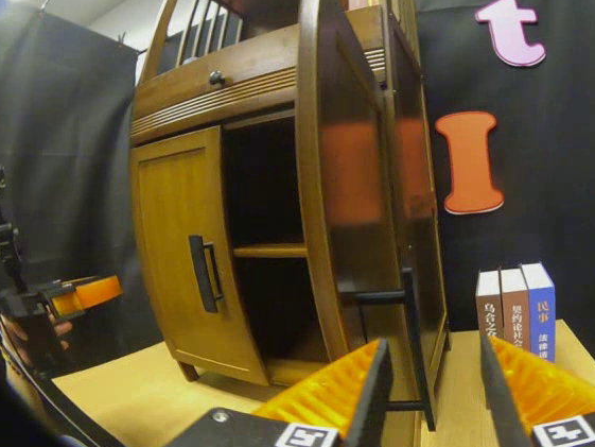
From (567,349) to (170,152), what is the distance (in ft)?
2.71

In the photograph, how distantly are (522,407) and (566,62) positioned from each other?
0.91 metres

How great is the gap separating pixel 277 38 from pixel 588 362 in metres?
0.78

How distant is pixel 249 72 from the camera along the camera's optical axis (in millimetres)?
424

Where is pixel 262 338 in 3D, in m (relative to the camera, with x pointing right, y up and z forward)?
(-0.072, -0.216, 0.551)

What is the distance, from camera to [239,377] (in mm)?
549

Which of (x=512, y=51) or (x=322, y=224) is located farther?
(x=512, y=51)

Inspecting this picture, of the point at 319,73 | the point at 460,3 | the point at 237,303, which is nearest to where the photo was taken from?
the point at 319,73

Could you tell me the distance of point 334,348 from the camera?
5.91 inches

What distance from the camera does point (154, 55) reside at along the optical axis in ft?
1.97

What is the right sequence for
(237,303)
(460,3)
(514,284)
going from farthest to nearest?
(460,3) > (237,303) > (514,284)

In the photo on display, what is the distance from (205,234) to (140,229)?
0.18 metres

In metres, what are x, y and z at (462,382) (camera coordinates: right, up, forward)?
(0.269, -0.348, 0.518)

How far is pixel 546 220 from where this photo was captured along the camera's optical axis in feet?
2.11

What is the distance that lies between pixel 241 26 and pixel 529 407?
101.2 cm

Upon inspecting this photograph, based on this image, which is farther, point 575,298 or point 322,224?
point 575,298

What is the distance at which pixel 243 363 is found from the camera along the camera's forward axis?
53.4 cm

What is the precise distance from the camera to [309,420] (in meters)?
0.09

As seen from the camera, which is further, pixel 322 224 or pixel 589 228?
pixel 589 228

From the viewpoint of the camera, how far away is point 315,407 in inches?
3.98

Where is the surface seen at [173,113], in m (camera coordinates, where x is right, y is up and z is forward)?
(-0.219, 0.189, 0.515)

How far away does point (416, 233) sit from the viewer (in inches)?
16.80

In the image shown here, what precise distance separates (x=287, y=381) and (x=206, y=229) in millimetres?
297
